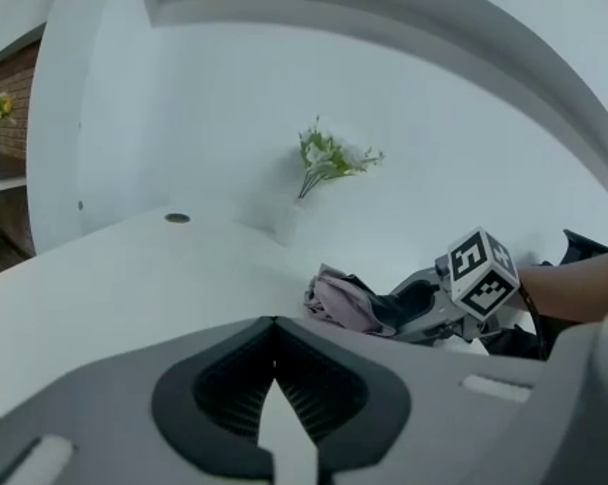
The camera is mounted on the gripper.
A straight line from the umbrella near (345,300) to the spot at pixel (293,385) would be 8.1 in long.
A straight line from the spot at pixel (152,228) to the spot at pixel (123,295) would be 9.5 in long.
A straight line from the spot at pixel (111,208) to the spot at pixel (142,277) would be 17.9 in long.
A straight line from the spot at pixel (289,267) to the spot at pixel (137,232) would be 13.5 in long.
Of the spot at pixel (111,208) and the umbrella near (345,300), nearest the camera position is the umbrella near (345,300).
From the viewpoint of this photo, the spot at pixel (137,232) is 14.9 in away.
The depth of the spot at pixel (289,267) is 17.6 in.
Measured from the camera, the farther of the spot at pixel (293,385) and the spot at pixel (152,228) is the spot at pixel (152,228).
